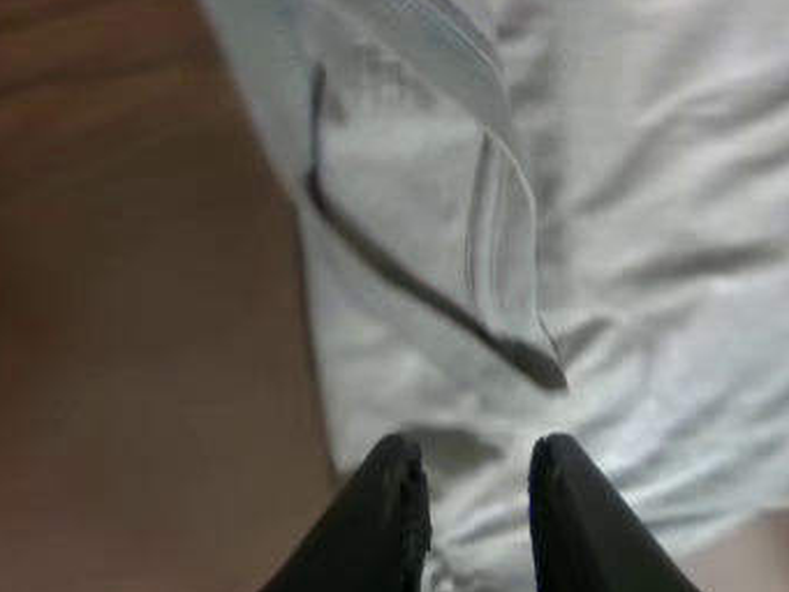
> Can you tell me the distance from the gripper's fingers to the cloth @ [760, 45], in centimeters?
14.9 cm
